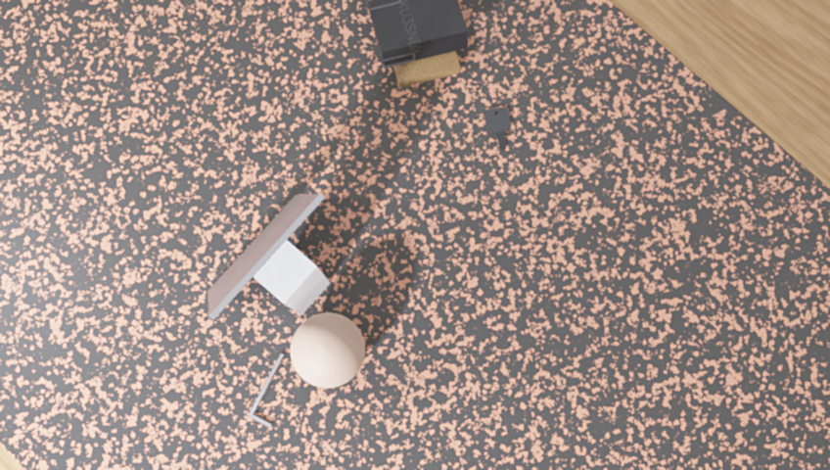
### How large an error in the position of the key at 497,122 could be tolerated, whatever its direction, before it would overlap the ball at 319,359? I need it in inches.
9

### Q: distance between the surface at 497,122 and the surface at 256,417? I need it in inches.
14

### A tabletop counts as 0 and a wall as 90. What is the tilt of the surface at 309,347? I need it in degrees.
23

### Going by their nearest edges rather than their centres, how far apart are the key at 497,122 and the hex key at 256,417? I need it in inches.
11

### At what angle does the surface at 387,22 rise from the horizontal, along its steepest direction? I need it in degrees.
12

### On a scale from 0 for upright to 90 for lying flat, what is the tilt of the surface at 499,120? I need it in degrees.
90

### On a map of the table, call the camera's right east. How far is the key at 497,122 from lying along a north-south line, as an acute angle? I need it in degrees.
8

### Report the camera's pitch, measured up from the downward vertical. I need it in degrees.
10

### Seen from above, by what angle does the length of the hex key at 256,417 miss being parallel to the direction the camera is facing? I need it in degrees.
28

